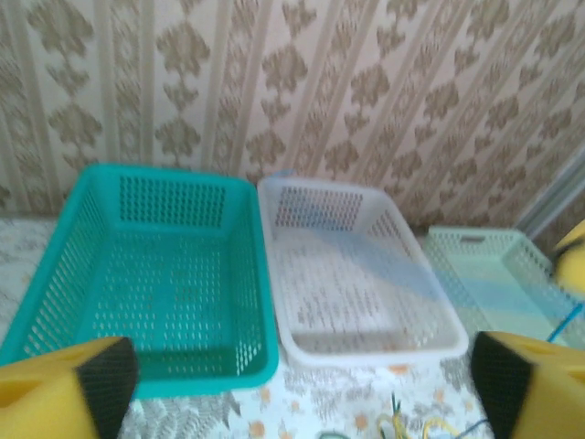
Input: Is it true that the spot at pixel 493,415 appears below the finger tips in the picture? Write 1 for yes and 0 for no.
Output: 1
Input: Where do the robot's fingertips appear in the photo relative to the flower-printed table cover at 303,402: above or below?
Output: above
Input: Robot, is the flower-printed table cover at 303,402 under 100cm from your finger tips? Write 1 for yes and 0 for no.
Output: 1
